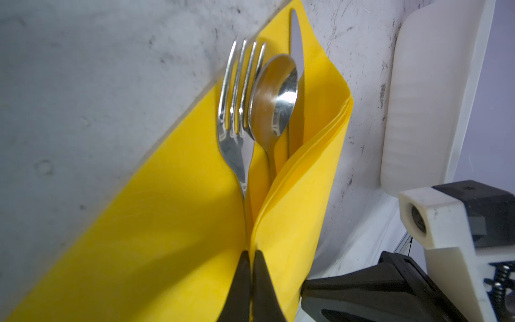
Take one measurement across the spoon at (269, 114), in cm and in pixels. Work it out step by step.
True span ~ 2.3 cm
Edge pixels: (248, 109), (289, 120)
Apparent span = sqrt((289 - 248)**2 + (120 - 109)**2) = 42 px
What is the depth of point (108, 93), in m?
0.063
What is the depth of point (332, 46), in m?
0.139
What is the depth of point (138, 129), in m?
0.070
